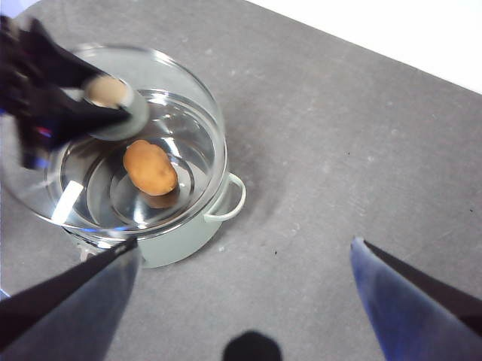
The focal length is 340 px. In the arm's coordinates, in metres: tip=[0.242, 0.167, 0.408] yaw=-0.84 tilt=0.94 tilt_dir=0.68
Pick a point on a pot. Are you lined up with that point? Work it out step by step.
Pot: pixel (185, 249)
Where the gripper would land if it went straight down: (222, 351)
Offset right in the picture ≈ -0.058 m
Offset up in the picture ≈ 0.118 m
Picture right, in the arm's axes = (cos(yaw), sin(yaw)) = (cos(-0.84), sin(-0.84)) = (0.667, -0.745)
Picture up, in the arm's axes = (-sin(yaw), cos(yaw)) = (0.745, 0.667)
Move = offset right * picture right + offset up * picture up = -0.058 * (0.667, -0.745) + 0.118 * (0.745, 0.667) = (0.049, 0.122) m
Target = tip + move = (0.242, 0.167) + (0.049, 0.122) = (0.291, 0.289) m
Length of the move = sqrt(0.049^2 + 0.122^2) = 0.131 m
Lined up (within 0.02 m)? 0.131 >= 0.02, so no
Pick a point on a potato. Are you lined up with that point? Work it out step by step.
Potato: pixel (150, 166)
Where the gripper would land if it went straight down: (222, 351)
Offset right in the picture ≈ -0.115 m
Offset up in the picture ≈ 0.220 m
Picture right, in the arm's axes = (cos(yaw), sin(yaw)) = (cos(-0.84), sin(-0.84)) = (0.667, -0.745)
Picture up, in the arm's axes = (-sin(yaw), cos(yaw)) = (0.745, 0.667)
Move = offset right * picture right + offset up * picture up = -0.115 * (0.667, -0.745) + 0.220 * (0.745, 0.667) = (0.087, 0.232) m
Target = tip + move = (0.242, 0.167) + (0.087, 0.232) = (0.329, 0.399) m
Length of the move = sqrt(0.087^2 + 0.232^2) = 0.248 m
Lined up (within 0.02 m)? 0.248 >= 0.02, so no
